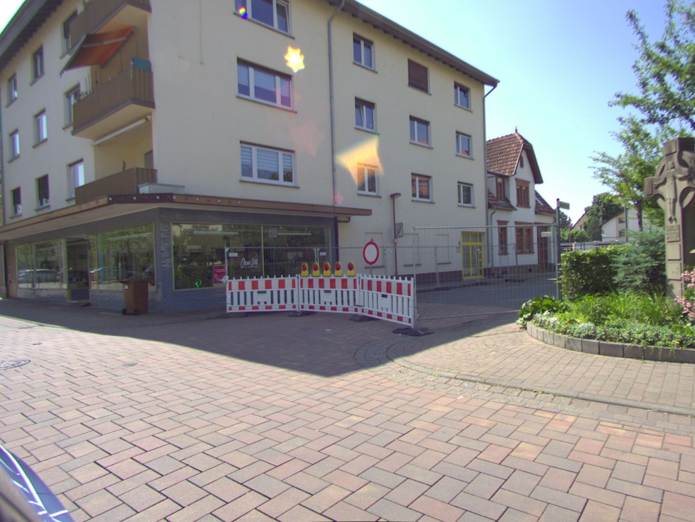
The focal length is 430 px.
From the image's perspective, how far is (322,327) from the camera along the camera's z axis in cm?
970

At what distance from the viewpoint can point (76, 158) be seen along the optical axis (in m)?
17.5

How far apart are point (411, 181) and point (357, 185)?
3907mm

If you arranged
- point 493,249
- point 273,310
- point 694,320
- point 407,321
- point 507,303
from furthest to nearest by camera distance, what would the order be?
1. point 493,249
2. point 507,303
3. point 273,310
4. point 407,321
5. point 694,320

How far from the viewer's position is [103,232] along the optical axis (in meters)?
15.8

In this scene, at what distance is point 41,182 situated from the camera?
2066cm

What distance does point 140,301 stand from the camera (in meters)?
13.1

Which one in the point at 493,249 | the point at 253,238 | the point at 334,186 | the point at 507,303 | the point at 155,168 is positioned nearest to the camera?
the point at 507,303

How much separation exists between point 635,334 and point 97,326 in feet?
39.1

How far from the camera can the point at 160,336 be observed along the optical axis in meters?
9.23

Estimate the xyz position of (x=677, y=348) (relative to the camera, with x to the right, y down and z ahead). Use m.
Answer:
(4.08, 1.05, 5.18)

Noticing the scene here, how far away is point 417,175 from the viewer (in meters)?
22.1

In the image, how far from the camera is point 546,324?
7.07 metres

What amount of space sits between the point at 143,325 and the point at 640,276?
447 inches

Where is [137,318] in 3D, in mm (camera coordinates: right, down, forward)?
(-5894, 1577, 12508)

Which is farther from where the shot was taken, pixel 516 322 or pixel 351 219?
pixel 351 219

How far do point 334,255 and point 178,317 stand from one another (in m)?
7.00

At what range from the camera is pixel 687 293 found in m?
6.52

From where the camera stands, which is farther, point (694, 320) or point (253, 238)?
point (253, 238)

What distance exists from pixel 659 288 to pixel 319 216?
485 inches

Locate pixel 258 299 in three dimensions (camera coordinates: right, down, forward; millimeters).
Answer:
(-3148, 1302, 15532)

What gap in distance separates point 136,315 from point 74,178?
8481 mm

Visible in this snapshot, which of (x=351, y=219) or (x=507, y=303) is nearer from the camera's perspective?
(x=507, y=303)
